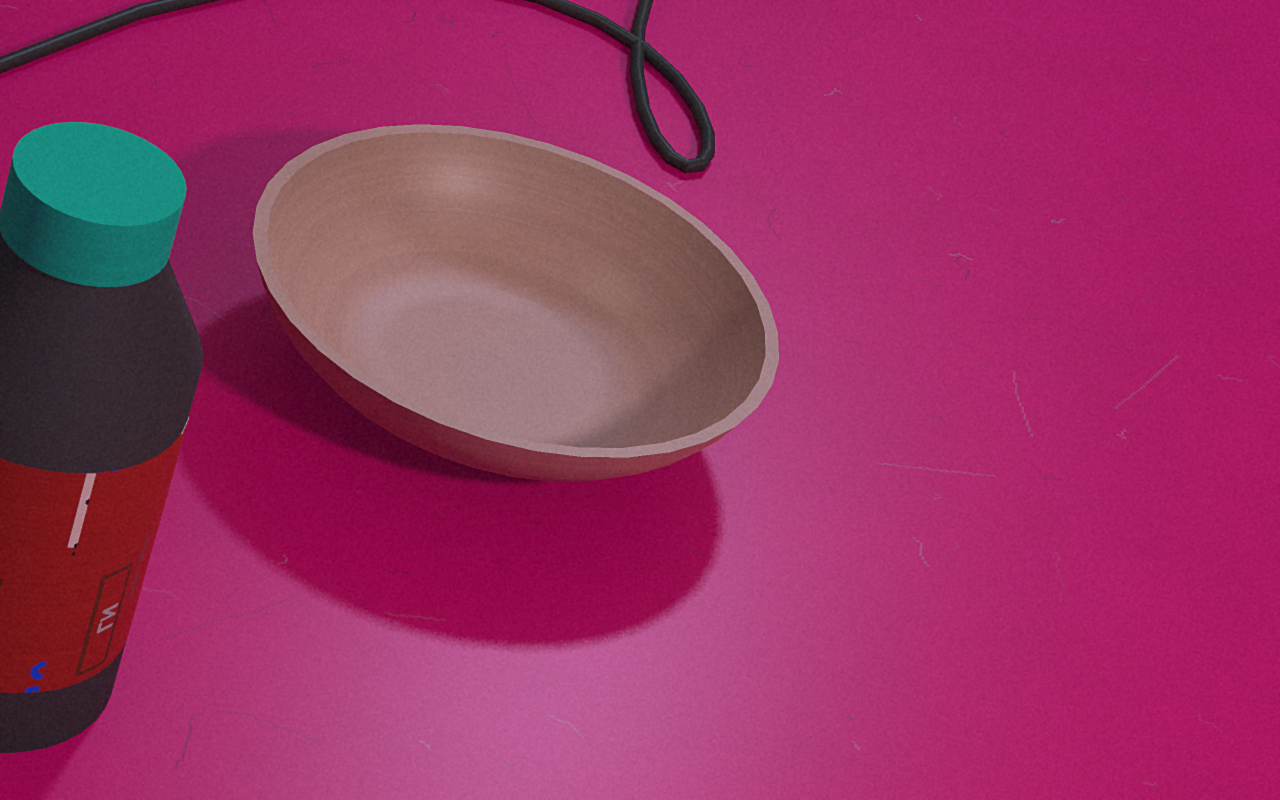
[request] Determine the distance from the bottle located at (84, 413) to the bowl located at (512, 302). Tell me briefly.
[reply] Approximately 0.211 metres.
[request] Not the pixel distance, the real one: how far is pixel (1264, 111) from pixel (135, 432)? Answer in a sentence.
[reply] It's about 0.456 metres.
[request] So how far away from us is pixel (950, 32) in this picture? Answer in a sentence.
[reply] The camera is 1.037 metres from pixel (950, 32).
[request] Tell me the distance from the viewpoint to pixel (1264, 111). Tell me briefly.
[reply] 1.052 metres, roughly.
[request] The bottle located at (84, 413) — depth? Tell me briefly.
[reply] About 0.674 metres from the camera.
[request] I want to know how far pixel (800, 417) is from the camera. Tell me briefly.
[reply] Somewhere near 0.876 metres.
